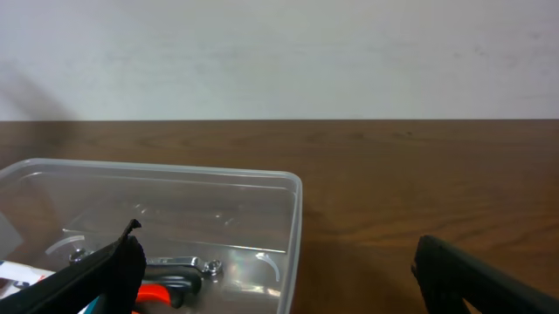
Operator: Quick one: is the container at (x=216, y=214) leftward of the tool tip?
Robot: yep
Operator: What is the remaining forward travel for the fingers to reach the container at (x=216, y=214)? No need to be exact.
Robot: ~18 cm
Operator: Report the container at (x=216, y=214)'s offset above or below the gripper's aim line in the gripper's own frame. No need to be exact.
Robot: down 11 cm
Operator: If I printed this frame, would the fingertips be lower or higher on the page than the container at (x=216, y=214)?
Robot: lower
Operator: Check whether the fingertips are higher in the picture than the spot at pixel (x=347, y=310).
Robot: yep
